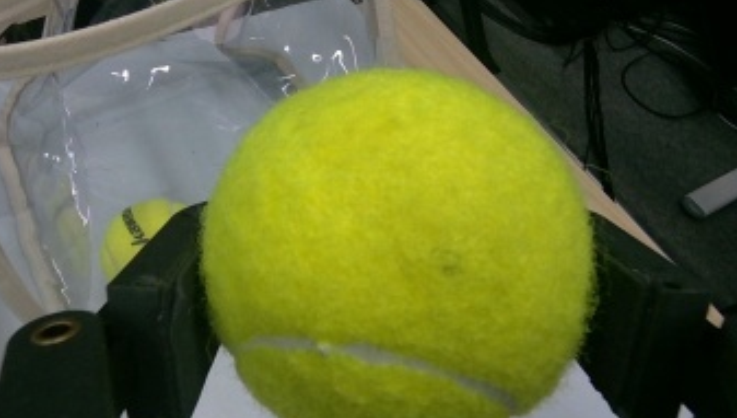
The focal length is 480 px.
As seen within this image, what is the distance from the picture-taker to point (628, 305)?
0.076 metres

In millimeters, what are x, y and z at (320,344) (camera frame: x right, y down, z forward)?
(-6, 17, 61)

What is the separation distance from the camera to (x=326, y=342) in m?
0.061

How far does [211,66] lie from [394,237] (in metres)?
0.421

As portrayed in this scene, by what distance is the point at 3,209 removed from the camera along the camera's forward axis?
0.330m

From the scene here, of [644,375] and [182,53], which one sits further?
[182,53]

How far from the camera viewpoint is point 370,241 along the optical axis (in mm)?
62

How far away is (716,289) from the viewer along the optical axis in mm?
1159

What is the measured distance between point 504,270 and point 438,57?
1.583ft

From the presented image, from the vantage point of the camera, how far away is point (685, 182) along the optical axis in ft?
4.347

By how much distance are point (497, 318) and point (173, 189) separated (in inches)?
13.54

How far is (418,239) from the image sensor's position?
61 mm

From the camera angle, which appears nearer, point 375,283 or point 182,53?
point 375,283

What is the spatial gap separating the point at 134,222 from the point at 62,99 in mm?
188

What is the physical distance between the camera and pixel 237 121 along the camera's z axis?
15.90 inches

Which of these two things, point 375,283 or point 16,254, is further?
point 16,254

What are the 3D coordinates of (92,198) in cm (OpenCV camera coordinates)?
(-20.8, -0.8, 34.7)

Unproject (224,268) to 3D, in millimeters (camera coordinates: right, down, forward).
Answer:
(-21, 9, 68)

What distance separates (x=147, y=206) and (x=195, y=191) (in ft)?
0.274

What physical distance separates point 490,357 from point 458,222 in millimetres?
18

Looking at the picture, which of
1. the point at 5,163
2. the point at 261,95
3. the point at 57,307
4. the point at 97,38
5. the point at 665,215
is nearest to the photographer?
the point at 97,38

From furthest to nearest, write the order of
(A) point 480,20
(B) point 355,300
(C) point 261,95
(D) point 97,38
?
(A) point 480,20 > (C) point 261,95 > (D) point 97,38 > (B) point 355,300

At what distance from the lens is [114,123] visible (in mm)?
385
